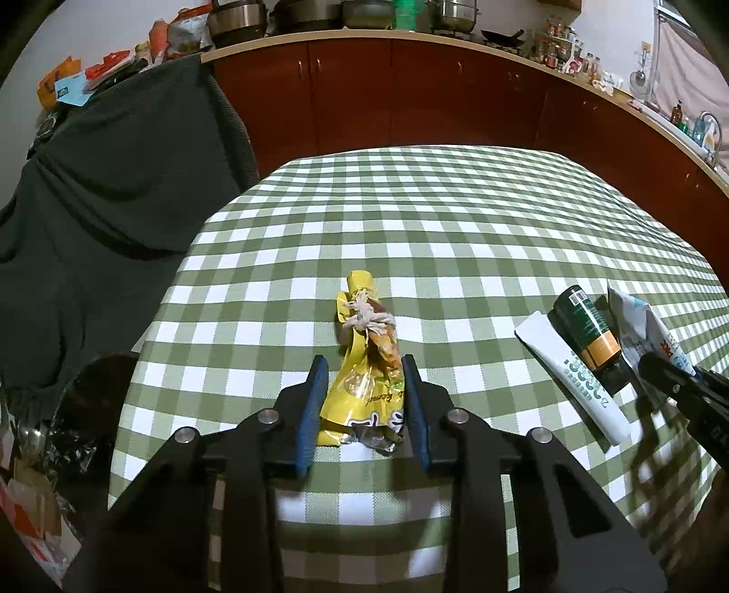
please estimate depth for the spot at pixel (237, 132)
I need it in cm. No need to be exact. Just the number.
84
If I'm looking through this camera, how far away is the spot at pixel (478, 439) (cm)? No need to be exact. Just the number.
7
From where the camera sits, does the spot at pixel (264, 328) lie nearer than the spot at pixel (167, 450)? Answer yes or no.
No.
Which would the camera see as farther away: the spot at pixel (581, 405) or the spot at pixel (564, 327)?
spot at pixel (564, 327)
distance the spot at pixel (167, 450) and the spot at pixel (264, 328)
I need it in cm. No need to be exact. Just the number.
9
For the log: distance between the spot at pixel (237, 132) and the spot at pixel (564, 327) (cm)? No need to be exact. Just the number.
111
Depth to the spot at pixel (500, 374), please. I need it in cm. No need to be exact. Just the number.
13
